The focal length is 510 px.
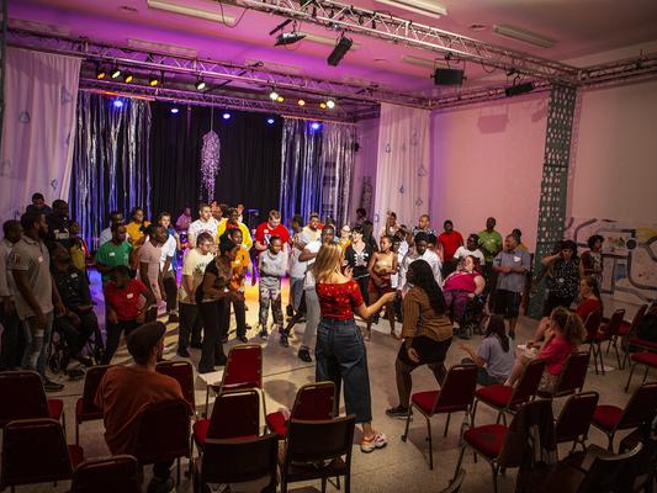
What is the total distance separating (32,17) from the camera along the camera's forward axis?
27.6 ft

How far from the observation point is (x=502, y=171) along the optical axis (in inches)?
424

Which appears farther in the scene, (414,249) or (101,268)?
(414,249)

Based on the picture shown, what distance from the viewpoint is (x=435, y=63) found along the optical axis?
9.86m

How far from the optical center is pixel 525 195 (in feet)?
33.6

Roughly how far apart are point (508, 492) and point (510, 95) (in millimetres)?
7446

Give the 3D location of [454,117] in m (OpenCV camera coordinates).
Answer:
(3.00, -3.07, 12.03)

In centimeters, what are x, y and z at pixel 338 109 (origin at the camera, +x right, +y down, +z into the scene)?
(29, -406, 1491)

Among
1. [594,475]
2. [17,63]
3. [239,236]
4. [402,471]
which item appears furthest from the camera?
[17,63]

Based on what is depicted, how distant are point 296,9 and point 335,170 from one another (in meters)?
8.74

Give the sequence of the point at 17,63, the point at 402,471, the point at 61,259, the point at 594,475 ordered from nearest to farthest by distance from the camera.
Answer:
the point at 594,475
the point at 402,471
the point at 61,259
the point at 17,63

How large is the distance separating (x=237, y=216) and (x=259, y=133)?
707cm

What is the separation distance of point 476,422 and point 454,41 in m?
5.66

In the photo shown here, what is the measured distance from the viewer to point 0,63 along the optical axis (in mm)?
5004

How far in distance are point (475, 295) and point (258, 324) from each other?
319 centimetres

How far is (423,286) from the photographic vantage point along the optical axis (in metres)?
4.35

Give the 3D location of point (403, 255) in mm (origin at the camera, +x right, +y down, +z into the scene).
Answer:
(1192, 146, 8006)

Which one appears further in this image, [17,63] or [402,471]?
[17,63]

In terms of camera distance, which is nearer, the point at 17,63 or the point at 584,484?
the point at 584,484

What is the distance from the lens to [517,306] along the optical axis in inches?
289

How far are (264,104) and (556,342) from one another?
10824mm

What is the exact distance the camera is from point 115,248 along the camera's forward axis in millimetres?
6097

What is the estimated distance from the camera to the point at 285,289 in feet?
33.1
